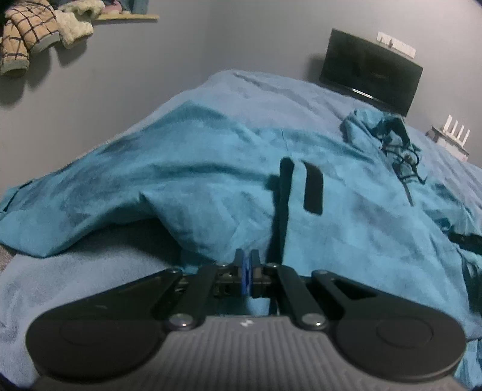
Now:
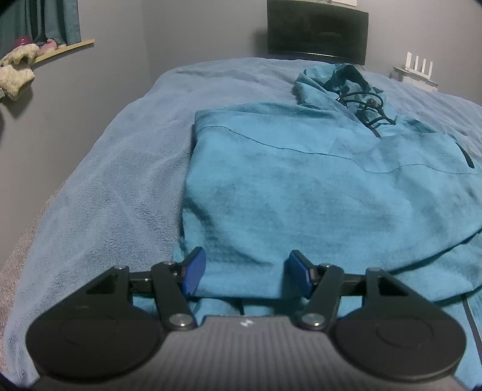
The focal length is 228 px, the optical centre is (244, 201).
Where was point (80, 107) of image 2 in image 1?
[127, 77]
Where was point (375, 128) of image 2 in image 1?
[406, 184]
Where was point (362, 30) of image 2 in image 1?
[413, 83]
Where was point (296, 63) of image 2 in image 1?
[347, 100]
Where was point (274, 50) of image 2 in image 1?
[326, 78]
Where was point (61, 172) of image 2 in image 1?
[89, 132]
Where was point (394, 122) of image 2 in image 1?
[423, 182]
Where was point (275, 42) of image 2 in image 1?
[329, 71]
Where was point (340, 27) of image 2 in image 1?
[393, 74]
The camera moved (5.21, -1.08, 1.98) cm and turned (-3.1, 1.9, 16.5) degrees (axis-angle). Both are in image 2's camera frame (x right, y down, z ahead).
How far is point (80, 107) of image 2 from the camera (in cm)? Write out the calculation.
Match in image 1: (127, 77)
Lens distortion: too large to triangulate
Depth ≈ 119.0 cm
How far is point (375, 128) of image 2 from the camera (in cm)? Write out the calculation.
Match in image 1: (406, 184)
Lens distortion: too large to triangulate
Depth ≈ 42.4 cm
